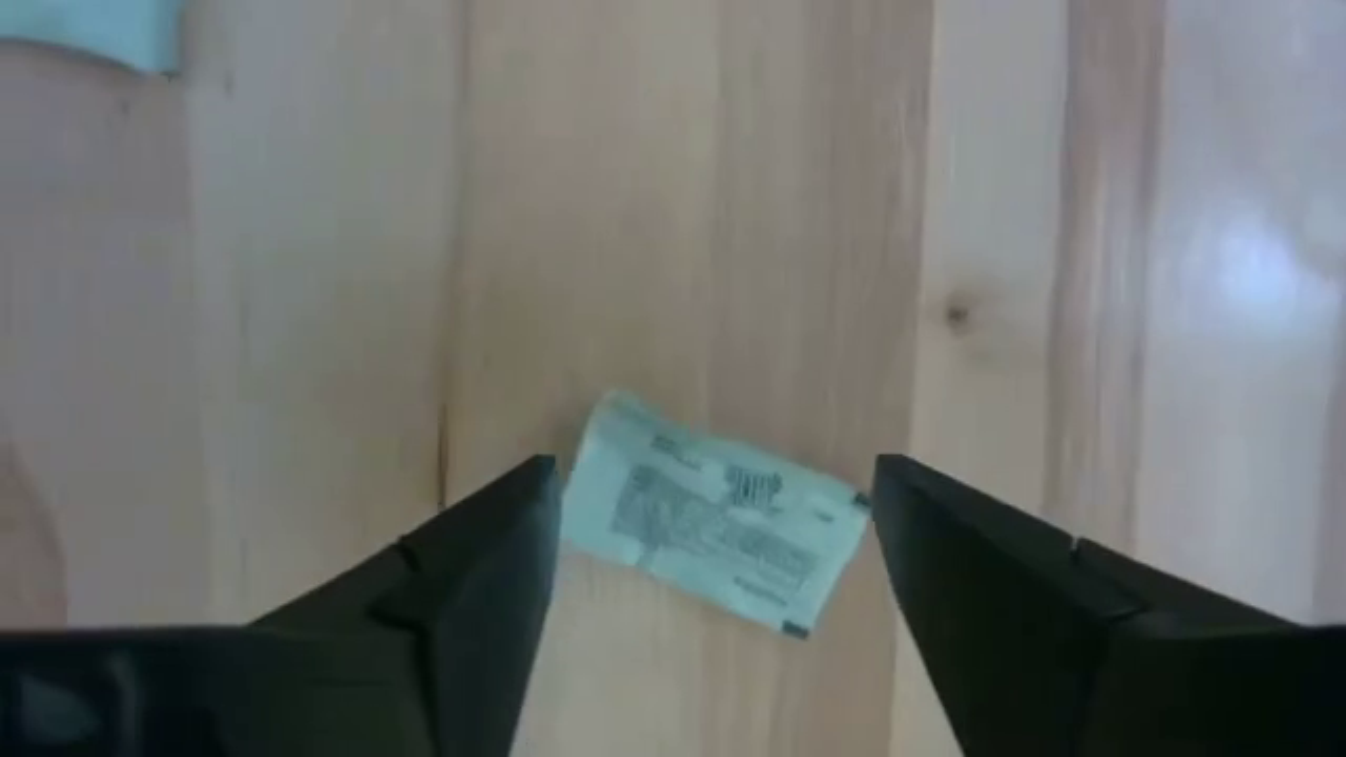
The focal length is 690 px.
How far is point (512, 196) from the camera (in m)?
0.122
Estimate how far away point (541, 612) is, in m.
0.095
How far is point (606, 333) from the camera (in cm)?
12.8
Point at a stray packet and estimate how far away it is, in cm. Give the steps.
Position in the image: (688, 505)
Endpoints: (577, 460), (841, 569)
Size in the image = sqrt((841 - 577)**2 + (569 - 460)**2) = 286 px
Real size ~ 5.7 cm
Distance from the camera = focal length * real size / size in the image = 690 * 5.7 / 286 = 13.8 cm
